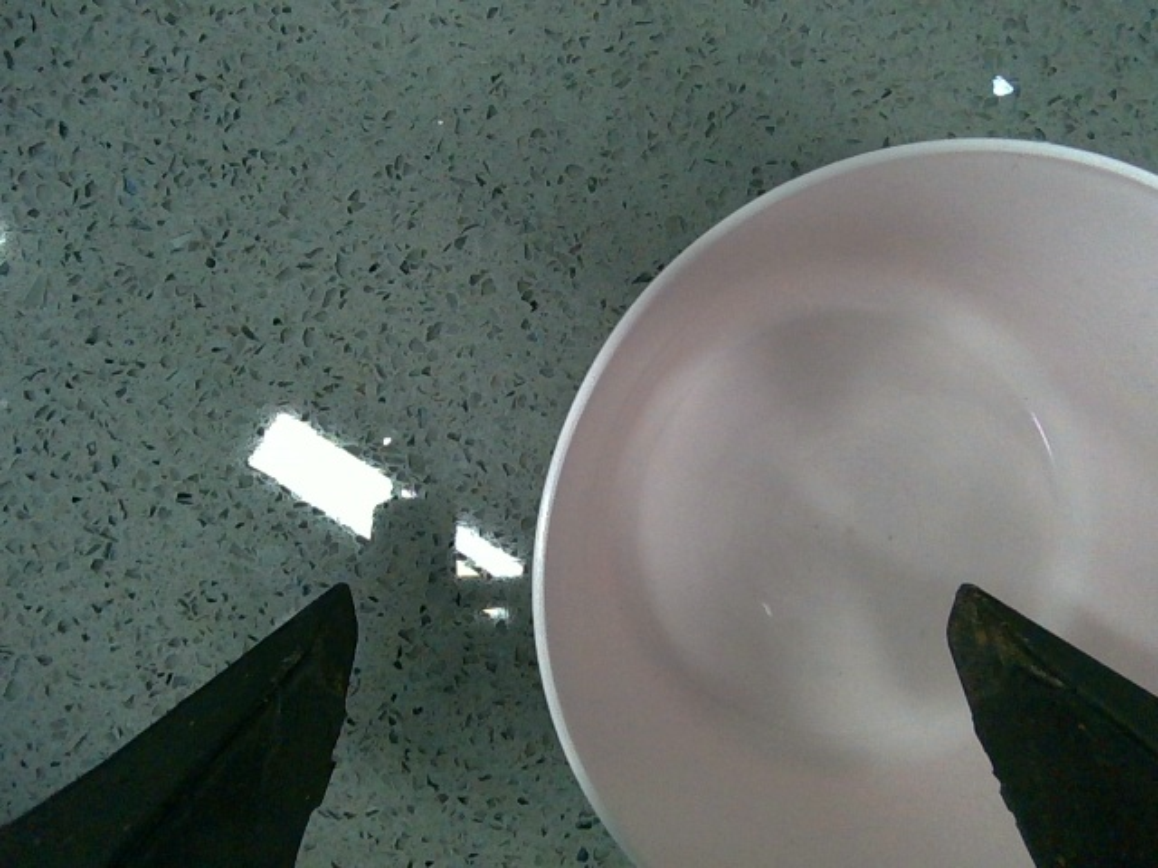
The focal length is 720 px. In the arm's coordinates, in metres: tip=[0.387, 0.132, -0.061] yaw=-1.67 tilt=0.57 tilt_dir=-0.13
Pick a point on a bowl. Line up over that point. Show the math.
Bowl: at (833, 451)
Where the gripper would land: (618, 571)
Error right in the image ≈ 0.041 m
Error up in the image ≈ 0.023 m
Image right, in the arm's axes = (cos(yaw), sin(yaw)) = (cos(-1.67), sin(-1.67)) = (-0.099, -0.995)
Image up, in the arm's axes = (-sin(yaw), cos(yaw)) = (0.995, -0.099)
Move = error right * image right + error up * image up = 0.041 * (-0.099, -0.995) + 0.023 * (0.995, -0.099) = (0.019, -0.043) m
Target = tip + move = (0.387, 0.132) + (0.019, -0.043) = (0.406, 0.089) m
Length of the move = sqrt(0.019^2 + (-0.043)^2) = 0.047 m
Lined up already (within 0.02 m)? 0.047 >= 0.02, so no
